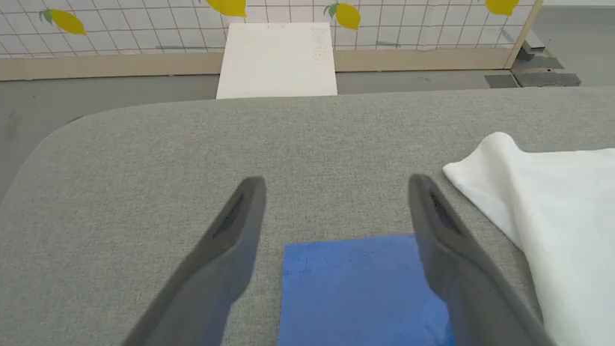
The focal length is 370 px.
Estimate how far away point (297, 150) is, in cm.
30.9
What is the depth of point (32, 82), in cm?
89.4
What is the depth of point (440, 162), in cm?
30.2
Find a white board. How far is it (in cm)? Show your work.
Location: (279, 56)
Endpoints: (223, 61), (332, 58)
Apparent span = sqrt((332 - 223)^2 + (61 - 58)^2) = 109 px
Real span ≈ 21.6 cm
Distance from the camera = focal length * real span / apparent span = 370 * 21.6 / 109 = 73.3 cm
